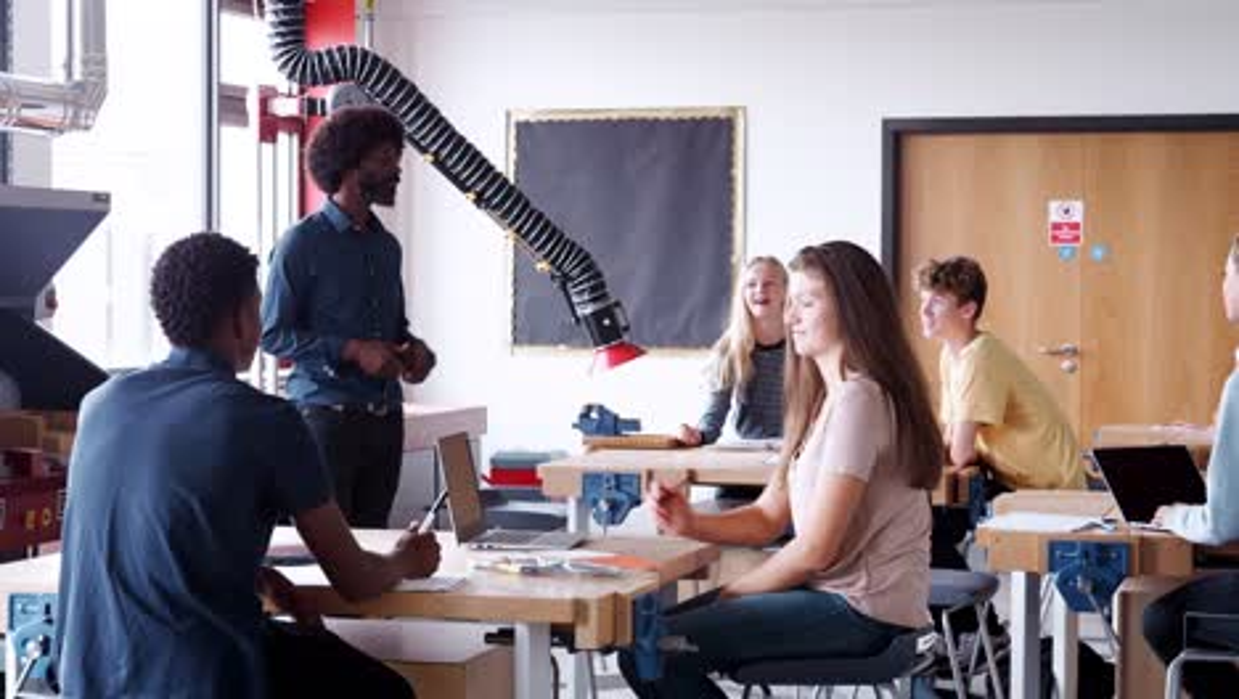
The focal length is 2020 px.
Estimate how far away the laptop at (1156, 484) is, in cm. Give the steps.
Edges: (1105, 483), (1205, 483)
Real span ≈ 20.6 cm
Apparent span = 1205 - 1105 = 100 px
Distance from the camera = focal length * real span / apparent span = 2020 * 20.6 / 100 = 416.1 cm
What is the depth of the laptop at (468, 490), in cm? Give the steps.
Edges: (440, 437), (568, 549)
Real span ≈ 30.5 cm
Apparent span = sqrt((568 - 440)^2 + (549 - 437)^2) = 170 px
Distance from the camera = focal length * real span / apparent span = 2020 * 30.5 / 170 = 362.4 cm
